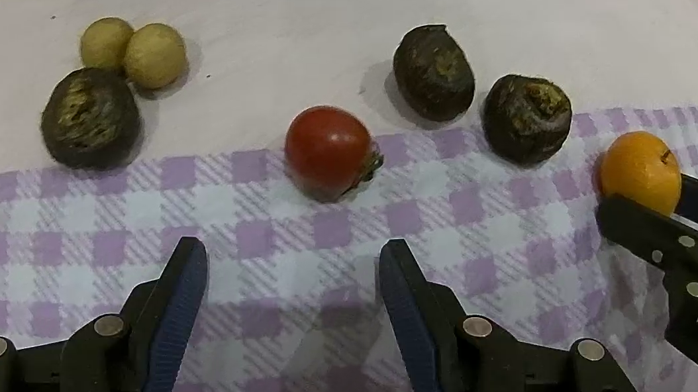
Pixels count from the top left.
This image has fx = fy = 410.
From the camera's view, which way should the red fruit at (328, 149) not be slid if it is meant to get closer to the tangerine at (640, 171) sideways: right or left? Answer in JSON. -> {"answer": "left"}
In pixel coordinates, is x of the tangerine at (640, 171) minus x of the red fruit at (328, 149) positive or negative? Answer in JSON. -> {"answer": "positive"}
